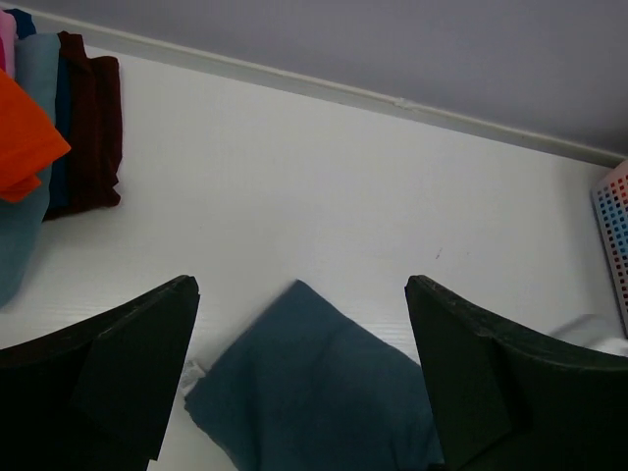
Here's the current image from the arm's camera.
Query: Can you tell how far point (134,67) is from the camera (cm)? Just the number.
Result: 44.1
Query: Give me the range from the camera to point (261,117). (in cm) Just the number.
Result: 47.0
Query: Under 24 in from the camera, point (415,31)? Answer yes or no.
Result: Yes
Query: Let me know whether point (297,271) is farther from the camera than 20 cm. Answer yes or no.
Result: Yes
